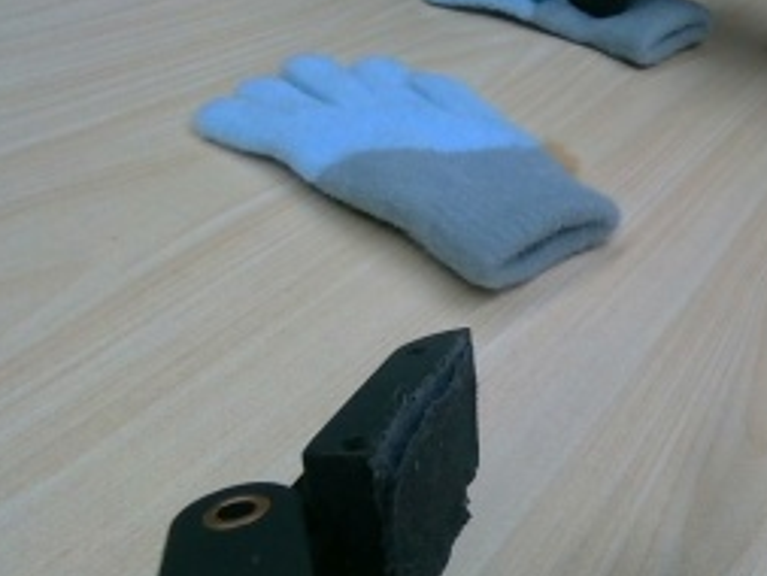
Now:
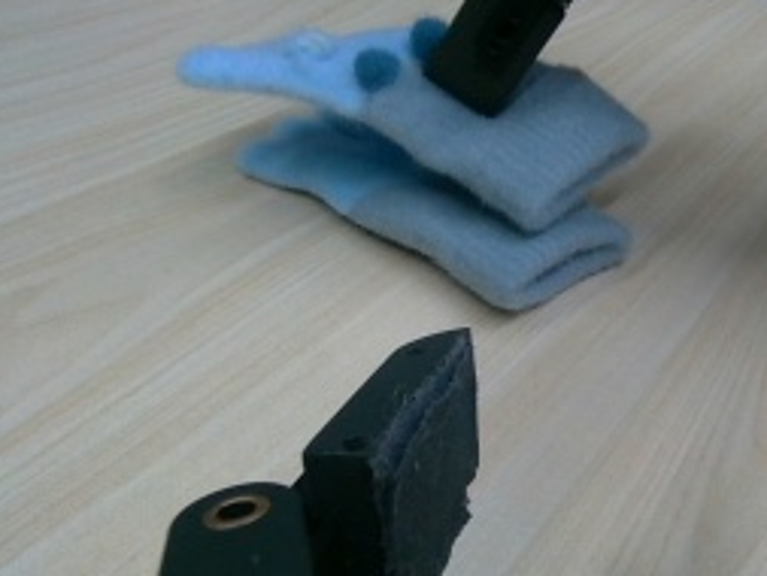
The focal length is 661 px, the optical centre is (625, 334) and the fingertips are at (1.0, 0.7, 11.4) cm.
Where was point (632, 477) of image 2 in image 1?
[618, 468]
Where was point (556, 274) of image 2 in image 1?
[539, 251]
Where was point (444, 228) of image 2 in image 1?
[420, 200]
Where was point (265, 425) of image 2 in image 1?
[219, 408]
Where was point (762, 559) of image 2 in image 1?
[755, 557]
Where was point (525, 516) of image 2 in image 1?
[504, 509]
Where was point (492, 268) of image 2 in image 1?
[471, 243]
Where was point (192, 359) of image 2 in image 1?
[139, 334]
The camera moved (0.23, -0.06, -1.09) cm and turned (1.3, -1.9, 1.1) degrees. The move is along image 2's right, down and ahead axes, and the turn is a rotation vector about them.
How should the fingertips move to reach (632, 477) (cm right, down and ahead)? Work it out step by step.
Match in image 1: (618, 468)
Lens distortion: small
Without the rotation = (618, 468) rotated by (-1.3, 1.9, -1.1) degrees = (643, 484)
Shift in x = 643 − 632 = 11 px
Pixels from centre = 643 − 625 = 18 px
Depth = (focal length × move right − pixels from centre × move ahead) / shift = (661 × 0.23 − 18 × (-1.09)) / 11 = (152.03 − (-19.62)) / 11 = 171.65 / 11 = 15.6 cm
Right of the camera = (x − centre x) × depth / focal length = (632 − 625) × 15.6 / 661 = 0.2 cm
Down from the camera = (y − centre y) × depth / focal length = (477 − 334) × 15.6 / 661 = 3.4 cm
From the fingertips = (right, down, depth) − fingertips = (0.2, 3.4, 15.6) − (1.0, 0.7, 11.4) = (-0.8, 2.7, 4.2) cm
Would the fingertips close on that exact spot? no
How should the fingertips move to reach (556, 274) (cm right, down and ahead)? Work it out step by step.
Match in image 1: (539, 251)
Lens distortion: small
Without the rotation = (539, 251) rotated by (-1.3, 1.9, -1.1) degrees = (560, 268)
Shift in y = 268 − 274 = -6 px, too small to triangulate
Estimated depth ≈ 19.9 cm
Right of the camera = (x − centre x) × depth / focal length = (556 − 625) × 19.9 / 661 = -2.1 cm
Down from the camera = (y − centre y) × depth / focal length = (274 − 334) × 19.9 / 661 = -1.8 cm
From the fingertips = (right, down, depth) − fingertips = (-2.1, -1.8, 19.9) − (1.0, 0.7, 11.4) = (-3.1, -2.5, 8.5) cm
Would the fingertips close on that exact spot? no
